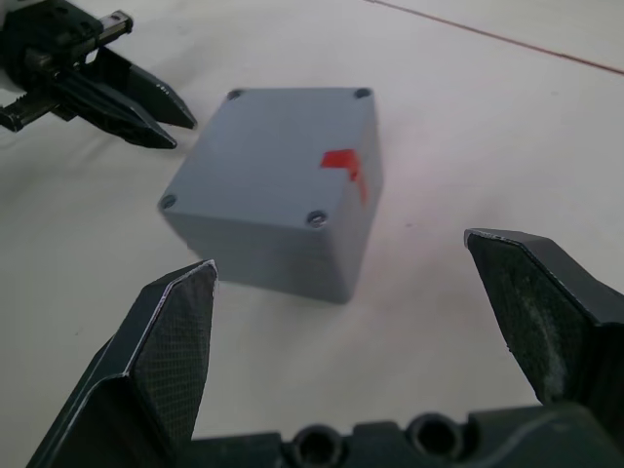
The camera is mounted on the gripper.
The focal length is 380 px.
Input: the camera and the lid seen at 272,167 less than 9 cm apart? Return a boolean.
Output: False
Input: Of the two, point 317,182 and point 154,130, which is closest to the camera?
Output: Point 317,182
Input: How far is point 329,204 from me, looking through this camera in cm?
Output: 12.8 cm
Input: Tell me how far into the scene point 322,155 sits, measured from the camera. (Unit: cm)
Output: 14.3 cm
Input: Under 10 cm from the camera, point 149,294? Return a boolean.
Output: True
